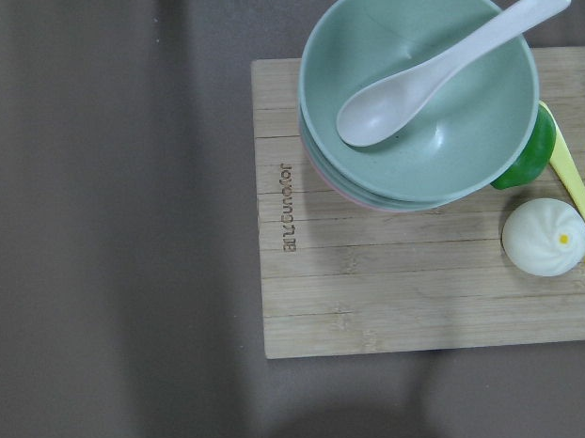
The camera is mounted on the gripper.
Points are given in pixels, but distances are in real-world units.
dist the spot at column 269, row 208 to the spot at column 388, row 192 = 13.3 cm.
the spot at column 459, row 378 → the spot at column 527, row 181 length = 16.6 cm.
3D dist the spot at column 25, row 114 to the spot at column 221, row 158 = 16.4 cm.
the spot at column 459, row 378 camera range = 35.6 cm.
